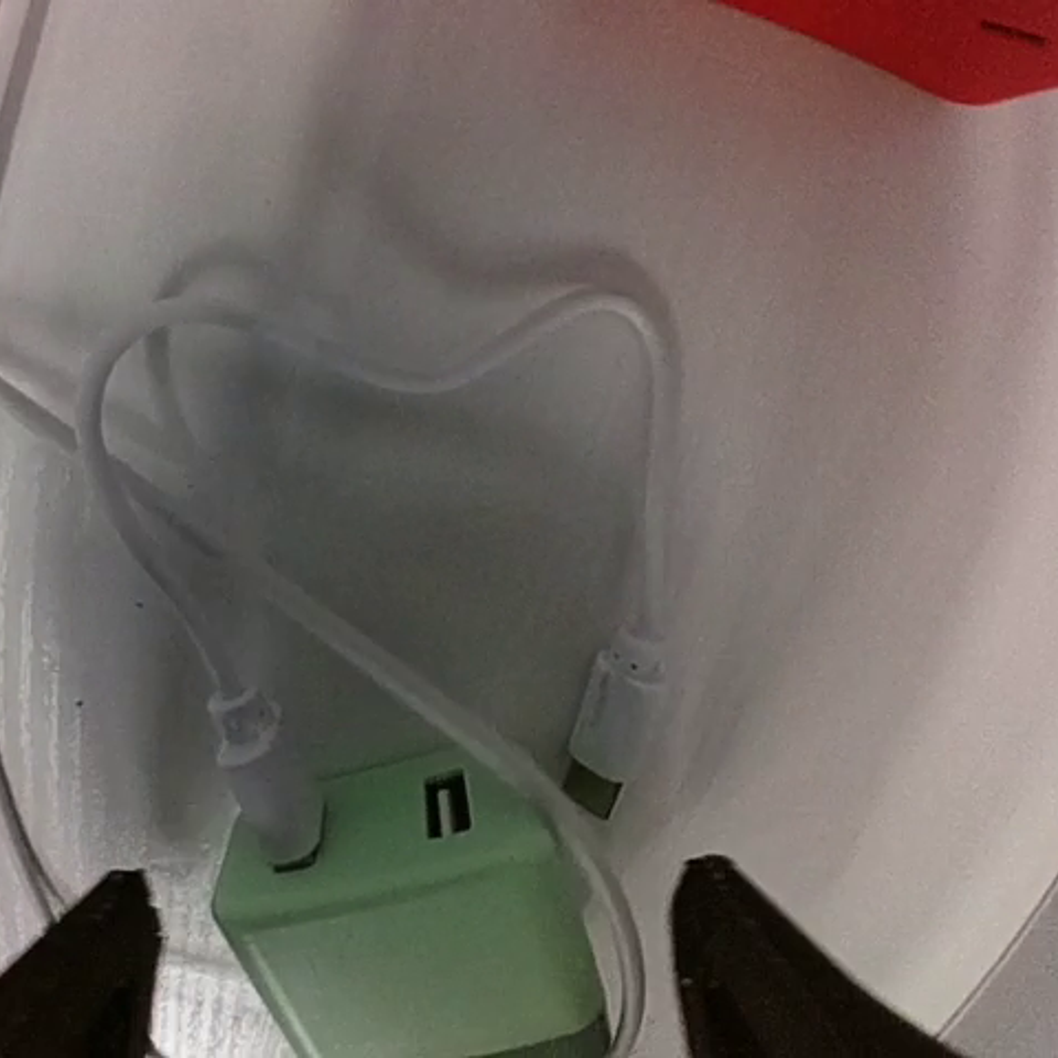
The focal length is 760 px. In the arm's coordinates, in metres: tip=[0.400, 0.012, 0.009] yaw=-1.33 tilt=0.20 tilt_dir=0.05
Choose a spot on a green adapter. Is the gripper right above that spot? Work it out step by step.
Green adapter: pixel (426, 937)
Going straight down, the gripper lands at: (413, 916)
Error right in the picture ≈ 0.001 m
Error up in the picture ≈ 0.012 m (measured in the arm's xy plane; from this camera angle, the point appears below the landing spot)
Picture right, in the arm's axes = (cos(yaw), sin(yaw)) = (cos(-1.33), sin(-1.33)) = (0.238, -0.971)
Picture up, in the arm's axes = (-sin(yaw), cos(yaw)) = (0.971, 0.238)
Move = error right * picture right + error up * picture up = 0.001 * (0.238, -0.971) + 0.012 * (0.971, 0.238) = (0.012, 0.002) m
Target = tip + move = (0.400, 0.012) + (0.012, 0.002) = (0.412, 0.014) m
Length of the move = sqrt(0.012^2 + 0.002^2) = 0.012 m
Lined up (within 0.02 m)? 0.012 < 0.02, so yes
